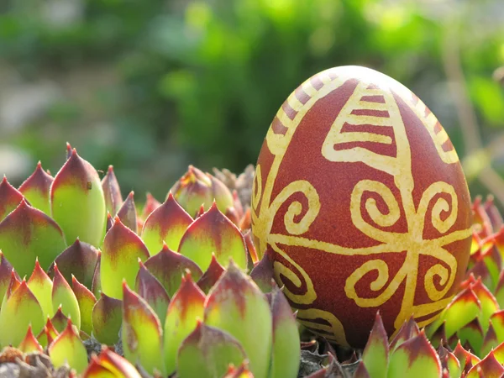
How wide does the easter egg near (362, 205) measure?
0.043 m
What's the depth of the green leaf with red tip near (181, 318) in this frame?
0.209 m
